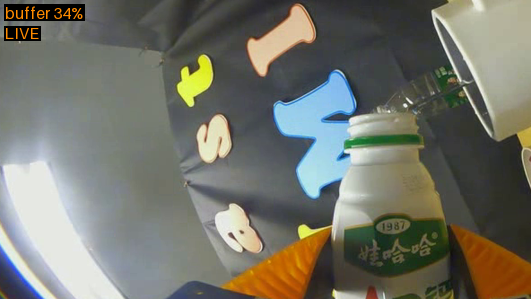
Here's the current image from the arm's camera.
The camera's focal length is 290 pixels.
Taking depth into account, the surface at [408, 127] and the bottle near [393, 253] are 6.0 centimeters apart.
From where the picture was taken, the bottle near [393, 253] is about 10.0 centimeters away.
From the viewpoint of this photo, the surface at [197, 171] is 130.3 centimeters away.
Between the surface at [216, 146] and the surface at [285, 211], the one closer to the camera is the surface at [285, 211].
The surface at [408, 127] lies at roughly 11.0 centimeters from the camera.
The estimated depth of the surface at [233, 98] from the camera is 110.8 centimeters.
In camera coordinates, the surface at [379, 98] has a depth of 75.2 centimeters.
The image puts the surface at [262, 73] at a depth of 100.7 centimeters.
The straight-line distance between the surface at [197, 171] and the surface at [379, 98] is 87.7 centimeters.
